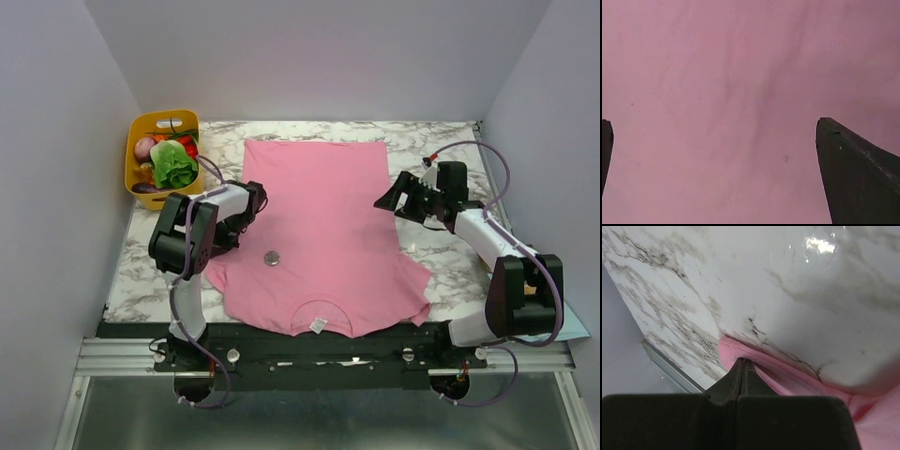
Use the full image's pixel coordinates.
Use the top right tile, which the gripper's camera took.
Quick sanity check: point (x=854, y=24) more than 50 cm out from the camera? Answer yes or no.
No

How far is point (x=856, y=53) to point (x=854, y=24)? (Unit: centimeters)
1.6 cm

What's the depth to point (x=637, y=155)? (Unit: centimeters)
36.0 cm

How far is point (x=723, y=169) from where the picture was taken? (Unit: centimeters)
29.7 cm

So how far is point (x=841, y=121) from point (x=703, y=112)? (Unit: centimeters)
11.0 cm

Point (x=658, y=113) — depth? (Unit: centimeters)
32.9 cm

